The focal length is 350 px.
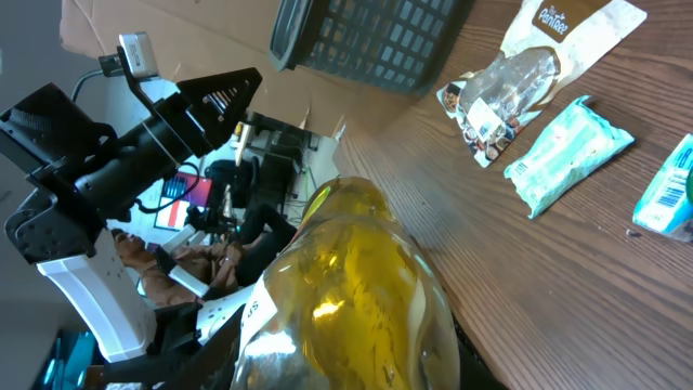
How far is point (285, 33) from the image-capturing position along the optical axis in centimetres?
68.4

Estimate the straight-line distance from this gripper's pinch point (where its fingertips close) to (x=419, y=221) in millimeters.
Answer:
519

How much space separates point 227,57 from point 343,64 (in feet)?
1.195

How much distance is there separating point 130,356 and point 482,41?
2.278 ft

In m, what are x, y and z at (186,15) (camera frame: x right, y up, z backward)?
(-0.334, 0.379, -0.742)

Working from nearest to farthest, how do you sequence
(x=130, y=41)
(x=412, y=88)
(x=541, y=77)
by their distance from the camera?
(x=130, y=41) → (x=541, y=77) → (x=412, y=88)

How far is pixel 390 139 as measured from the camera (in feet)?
2.475

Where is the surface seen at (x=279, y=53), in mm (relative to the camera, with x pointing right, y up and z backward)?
(-122, 269, -673)

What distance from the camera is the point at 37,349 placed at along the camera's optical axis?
7.302 ft

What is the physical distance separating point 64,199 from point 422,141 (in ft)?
1.729

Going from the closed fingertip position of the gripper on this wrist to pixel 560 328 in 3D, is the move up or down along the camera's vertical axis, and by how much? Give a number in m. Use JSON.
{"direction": "down", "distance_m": 0.101}

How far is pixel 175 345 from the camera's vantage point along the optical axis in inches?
18.65

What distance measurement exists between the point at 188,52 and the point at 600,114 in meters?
0.779

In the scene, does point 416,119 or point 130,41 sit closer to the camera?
point 130,41

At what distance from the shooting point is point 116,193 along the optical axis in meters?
0.346

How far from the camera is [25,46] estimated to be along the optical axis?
7.814ft

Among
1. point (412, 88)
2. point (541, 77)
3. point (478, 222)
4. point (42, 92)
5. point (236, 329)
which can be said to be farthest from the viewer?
point (412, 88)

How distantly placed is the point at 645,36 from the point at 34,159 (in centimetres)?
59.7

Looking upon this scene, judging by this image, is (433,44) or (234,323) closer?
(234,323)

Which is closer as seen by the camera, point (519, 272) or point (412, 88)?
point (519, 272)

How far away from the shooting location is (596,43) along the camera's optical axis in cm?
37.6

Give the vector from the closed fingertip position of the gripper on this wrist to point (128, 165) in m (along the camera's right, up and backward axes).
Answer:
(-0.210, 0.062, -0.245)

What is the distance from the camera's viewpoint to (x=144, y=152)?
342mm

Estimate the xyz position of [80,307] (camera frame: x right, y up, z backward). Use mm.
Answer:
(-311, -134, -411)

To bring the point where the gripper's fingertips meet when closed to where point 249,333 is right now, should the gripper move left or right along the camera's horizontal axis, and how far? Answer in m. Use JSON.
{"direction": "left", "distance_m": 0.019}

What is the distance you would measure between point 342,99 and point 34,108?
747 millimetres

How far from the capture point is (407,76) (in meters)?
0.619
